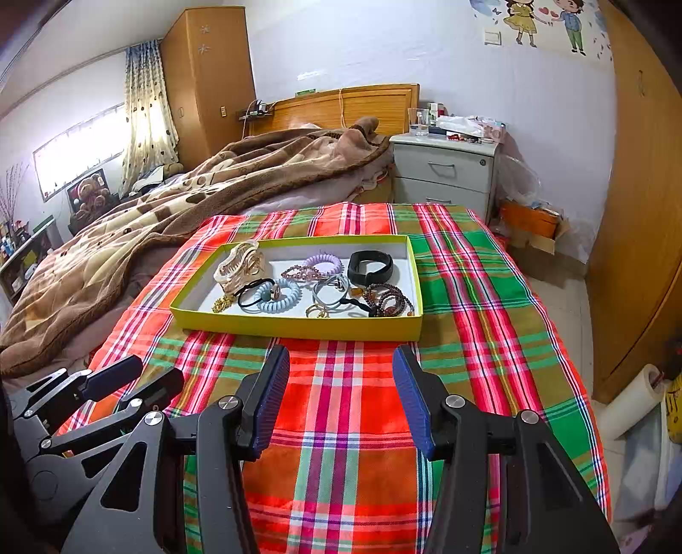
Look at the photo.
Order the point at (369, 209) and the point at (382, 101) by distance to the camera: which is closest? the point at (369, 209)
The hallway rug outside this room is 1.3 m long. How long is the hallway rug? 1.3 m long
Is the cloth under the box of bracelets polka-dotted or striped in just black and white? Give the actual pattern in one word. Plaid
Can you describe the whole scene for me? A robot gripper with dark fingers is facing a small surface covered with a bright plaid cloth, where a shallow box holds bracelets and hair ties. Behind it is a bedroom with an unmade bed under a brown blanket, a bedside cabinet and wooden wardrobes. A curtained window is on the left, and cartoon figures decorate the wall at the upper right.
Okay, the point at (311, 370) versus the grey nightstand seen at (443, 170): which one's closer to the camera? the point at (311, 370)
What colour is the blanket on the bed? The blanket is mostly brown.
